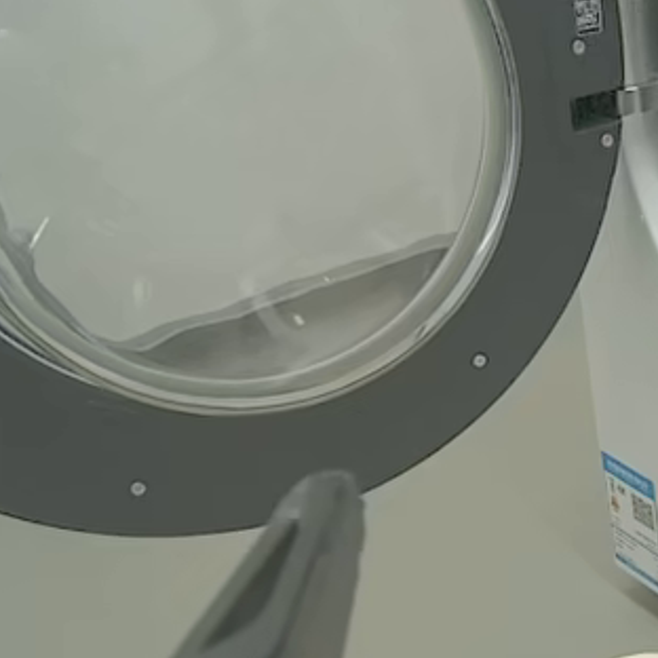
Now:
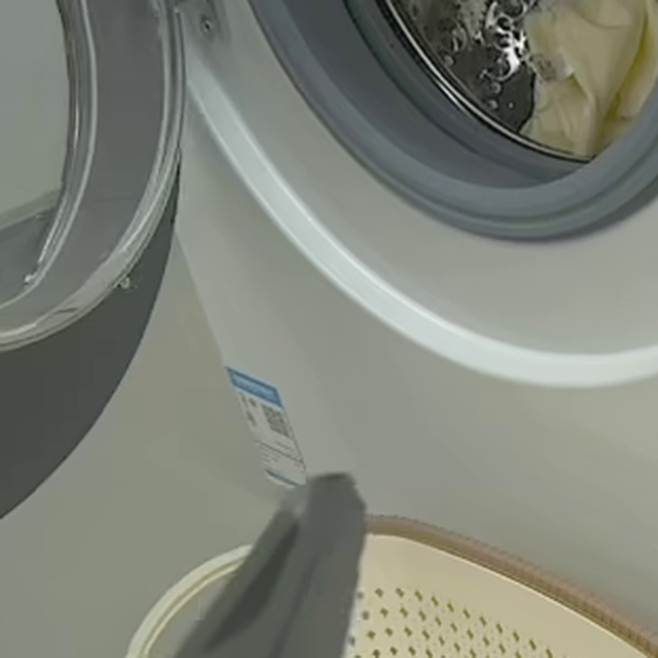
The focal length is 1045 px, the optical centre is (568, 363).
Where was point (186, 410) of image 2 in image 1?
[528, 470]
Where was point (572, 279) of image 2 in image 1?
out of view
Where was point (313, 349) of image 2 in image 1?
out of view
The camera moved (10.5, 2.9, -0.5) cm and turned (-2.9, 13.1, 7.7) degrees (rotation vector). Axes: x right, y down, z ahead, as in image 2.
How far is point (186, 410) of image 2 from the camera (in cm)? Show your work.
In image 1: (528, 470)
Lens distortion: small
Corrected for the turn = (528, 470) rotated by (2.9, -13.1, -7.7) degrees = (295, 440)
Disparity in x = 295 - 186 = 109 px
Pixels from centre = 295 - 568 = -273 px
Depth = (focal length * move right - pixels from centre * move ahead) / disparity = (1045 * 10.5 - (-273) * (-0.5)) / 109 = (10972.5 - 136.5) / 109 = 10836 / 109 = 99.4 cm
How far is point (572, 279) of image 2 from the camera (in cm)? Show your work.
In image 1: out of view, so can't triangulate
Estimated depth ~ 52.8 cm
